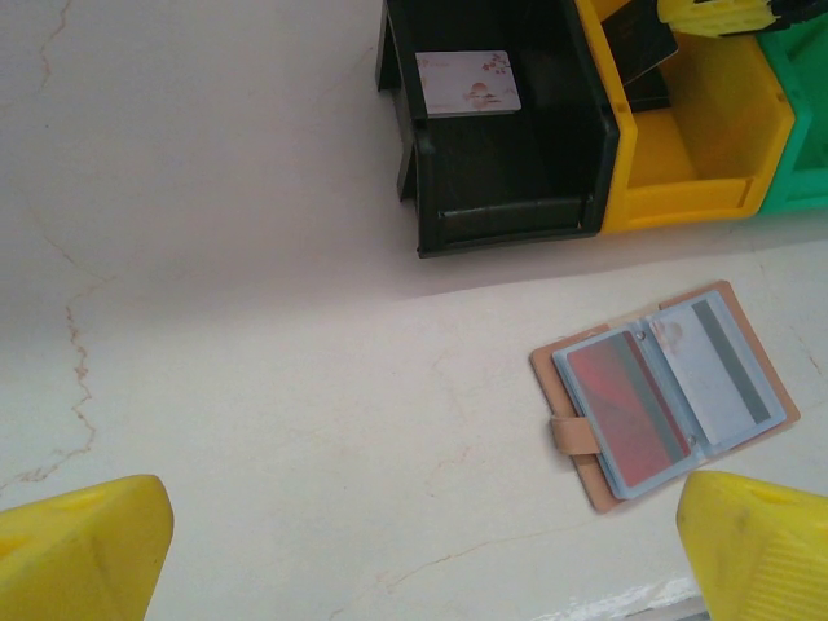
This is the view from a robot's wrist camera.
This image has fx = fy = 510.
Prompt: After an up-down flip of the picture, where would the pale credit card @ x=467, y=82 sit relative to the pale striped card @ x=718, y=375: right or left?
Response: left

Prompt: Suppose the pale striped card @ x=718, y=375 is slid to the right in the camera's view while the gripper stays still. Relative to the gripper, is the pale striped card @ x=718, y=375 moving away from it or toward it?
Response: away from it

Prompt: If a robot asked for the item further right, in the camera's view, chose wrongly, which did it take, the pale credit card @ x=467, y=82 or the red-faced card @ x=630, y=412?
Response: the pale credit card

